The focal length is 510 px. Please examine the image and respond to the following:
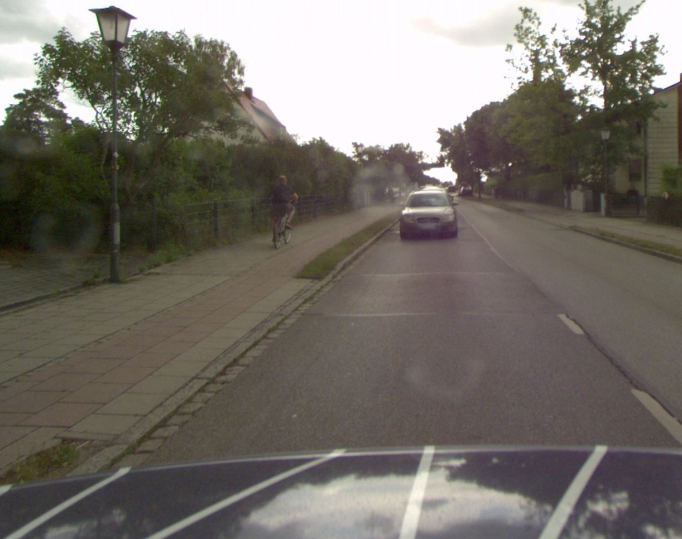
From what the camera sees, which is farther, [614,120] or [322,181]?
[614,120]

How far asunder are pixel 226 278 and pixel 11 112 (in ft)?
152

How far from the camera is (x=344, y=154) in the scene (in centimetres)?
3055

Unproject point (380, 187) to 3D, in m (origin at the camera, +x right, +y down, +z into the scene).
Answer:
(3.97, -7.57, 46.18)

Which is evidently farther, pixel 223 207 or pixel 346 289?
pixel 223 207

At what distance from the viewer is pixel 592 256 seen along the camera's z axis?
434 inches

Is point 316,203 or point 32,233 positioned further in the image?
point 316,203

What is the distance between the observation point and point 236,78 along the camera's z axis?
2175 inches

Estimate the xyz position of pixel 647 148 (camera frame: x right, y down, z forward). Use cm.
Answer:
(1831, -699, 2689)

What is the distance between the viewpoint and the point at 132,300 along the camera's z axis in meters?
8.11

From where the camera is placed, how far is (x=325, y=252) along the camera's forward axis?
1258cm

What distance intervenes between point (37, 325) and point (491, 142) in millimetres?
53174

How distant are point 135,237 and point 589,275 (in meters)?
9.89

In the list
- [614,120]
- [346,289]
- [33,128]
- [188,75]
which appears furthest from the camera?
[33,128]

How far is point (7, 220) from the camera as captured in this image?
12.2m

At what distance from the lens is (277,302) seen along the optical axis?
25.5ft

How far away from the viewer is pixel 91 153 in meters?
13.1

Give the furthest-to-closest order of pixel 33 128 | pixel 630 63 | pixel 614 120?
pixel 33 128, pixel 614 120, pixel 630 63

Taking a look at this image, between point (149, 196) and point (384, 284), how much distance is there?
22.3 ft

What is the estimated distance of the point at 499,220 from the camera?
2319cm

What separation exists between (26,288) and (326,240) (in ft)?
25.6

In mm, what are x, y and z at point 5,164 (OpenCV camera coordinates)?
(-6923, -2332, 12023)

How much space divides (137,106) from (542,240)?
11003 millimetres
